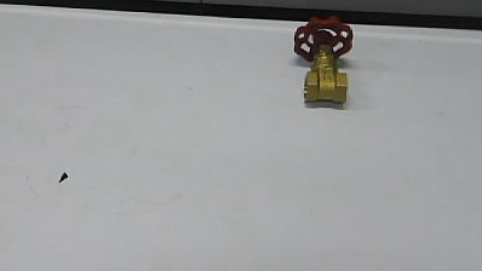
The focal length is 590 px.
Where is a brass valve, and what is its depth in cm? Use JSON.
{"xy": [325, 39], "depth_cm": 51.4}
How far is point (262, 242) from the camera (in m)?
0.398
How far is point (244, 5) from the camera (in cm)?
58.2
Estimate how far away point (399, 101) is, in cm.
51.0
